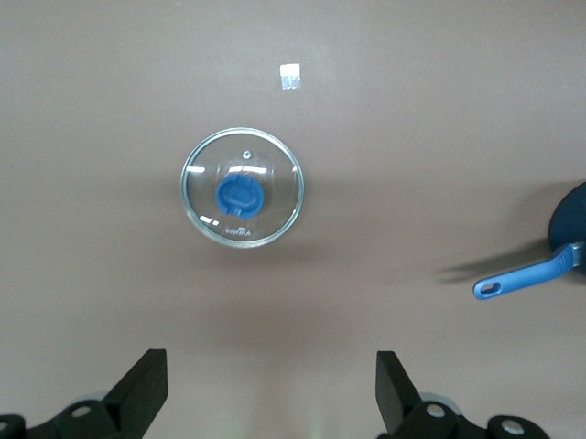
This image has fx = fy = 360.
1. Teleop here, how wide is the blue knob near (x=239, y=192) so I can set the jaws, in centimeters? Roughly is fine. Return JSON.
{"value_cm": 6}
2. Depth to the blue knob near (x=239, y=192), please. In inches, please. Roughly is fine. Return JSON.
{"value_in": 18}
